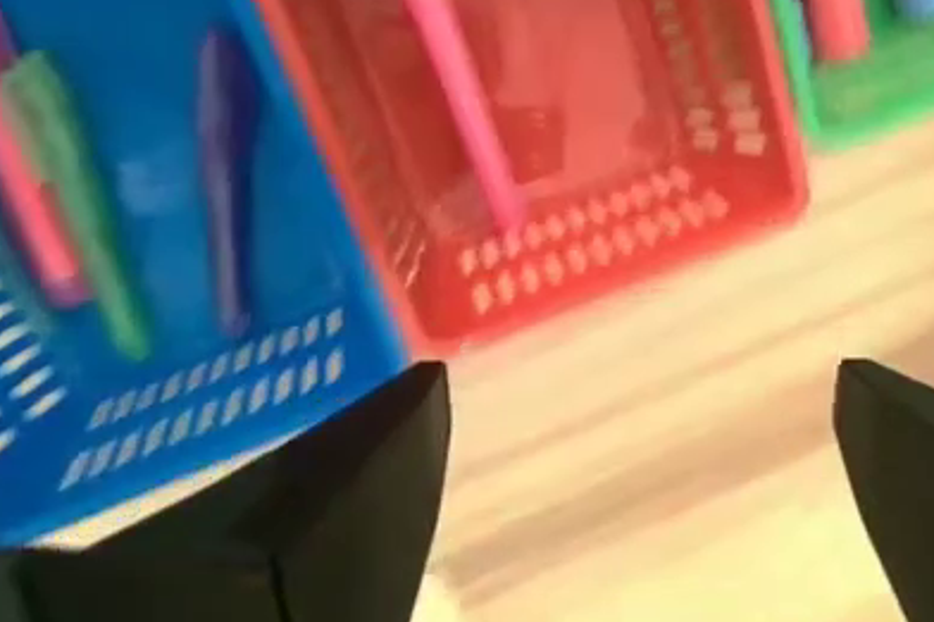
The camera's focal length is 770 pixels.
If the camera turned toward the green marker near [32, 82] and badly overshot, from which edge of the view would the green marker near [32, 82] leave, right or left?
right
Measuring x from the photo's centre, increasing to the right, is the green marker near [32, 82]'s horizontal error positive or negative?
negative
